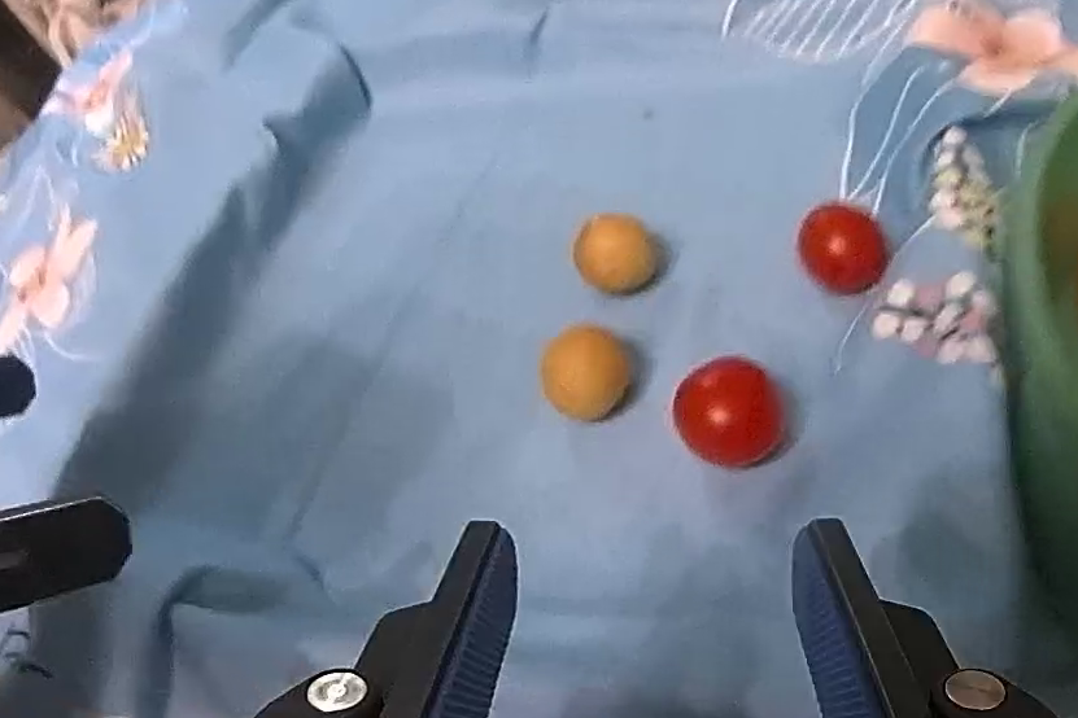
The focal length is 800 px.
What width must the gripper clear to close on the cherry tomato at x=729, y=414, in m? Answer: Somewhere near 0.027 m.
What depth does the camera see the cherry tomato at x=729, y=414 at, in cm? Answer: Depth: 20.1 cm.
